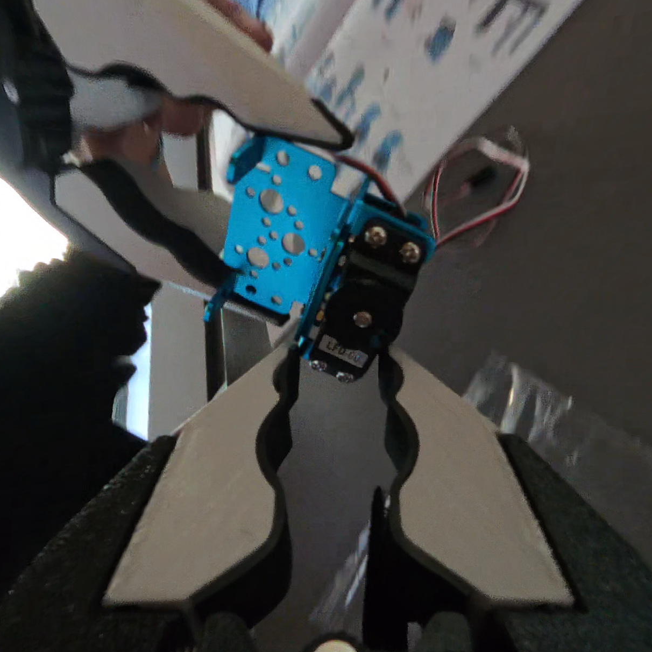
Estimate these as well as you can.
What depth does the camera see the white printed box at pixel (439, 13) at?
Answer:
Around 30.4 cm.
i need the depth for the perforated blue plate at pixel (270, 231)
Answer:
Approximately 14.9 cm.
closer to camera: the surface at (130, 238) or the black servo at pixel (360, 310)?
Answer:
The nearer one is the black servo at pixel (360, 310).
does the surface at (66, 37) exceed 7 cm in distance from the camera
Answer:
yes
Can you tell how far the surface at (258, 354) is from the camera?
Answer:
35.2 cm, roughly.
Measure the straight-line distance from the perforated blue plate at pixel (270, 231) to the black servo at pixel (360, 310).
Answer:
That's roughly 4.7 cm.
